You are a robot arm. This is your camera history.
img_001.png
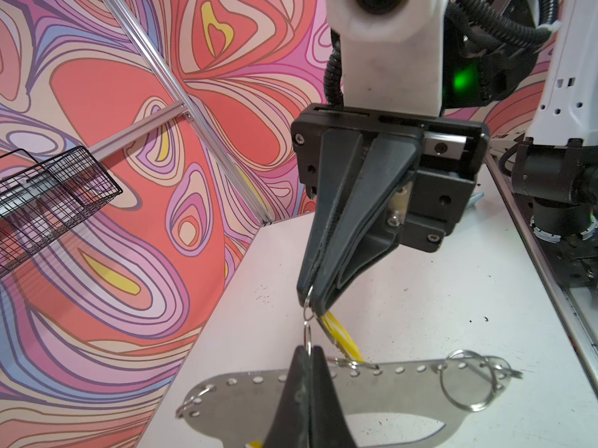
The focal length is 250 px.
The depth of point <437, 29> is 9.0 cm.
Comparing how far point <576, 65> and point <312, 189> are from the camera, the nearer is point <312, 189>.
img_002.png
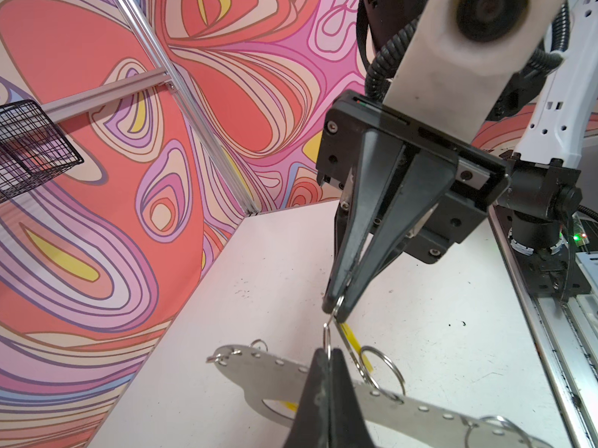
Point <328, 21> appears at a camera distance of 55.9 cm.
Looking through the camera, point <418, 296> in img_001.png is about 42.3 cm away.
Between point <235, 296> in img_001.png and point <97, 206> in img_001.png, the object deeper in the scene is point <235, 296> in img_001.png.
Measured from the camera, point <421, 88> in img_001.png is 11.6 cm away.
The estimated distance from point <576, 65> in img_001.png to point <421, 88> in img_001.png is 31.6 cm.
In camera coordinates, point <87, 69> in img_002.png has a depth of 62.0 cm.
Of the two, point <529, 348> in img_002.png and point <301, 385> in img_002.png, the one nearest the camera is point <301, 385> in img_002.png.
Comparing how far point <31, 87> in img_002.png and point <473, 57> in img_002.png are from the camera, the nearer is point <473, 57> in img_002.png.
